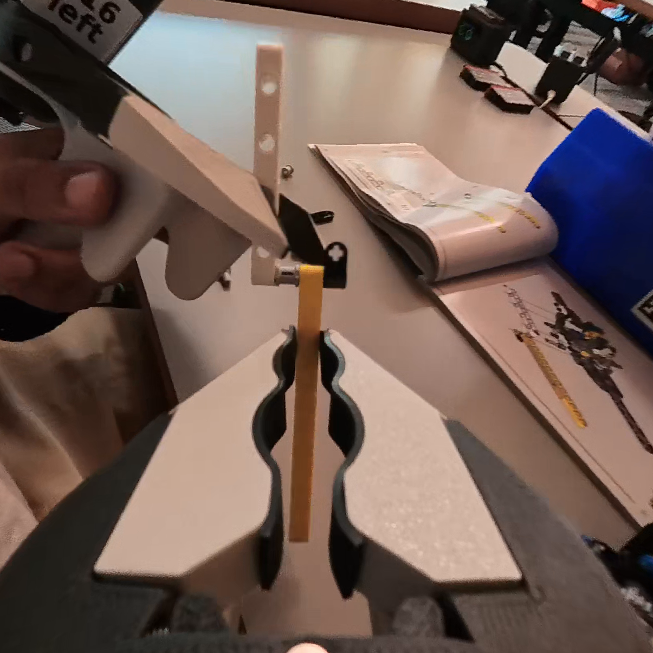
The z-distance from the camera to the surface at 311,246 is 15.3 centimetres.
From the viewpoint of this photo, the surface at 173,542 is 6.4 centimetres away.
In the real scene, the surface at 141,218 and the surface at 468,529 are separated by 13.2 centimetres, point to point.
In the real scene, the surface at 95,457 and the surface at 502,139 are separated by 54.0 centimetres, point to point.
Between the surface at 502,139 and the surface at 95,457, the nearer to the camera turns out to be the surface at 95,457.
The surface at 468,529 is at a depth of 6.8 centimetres.
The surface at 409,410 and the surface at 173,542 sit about 5.5 centimetres from each other.
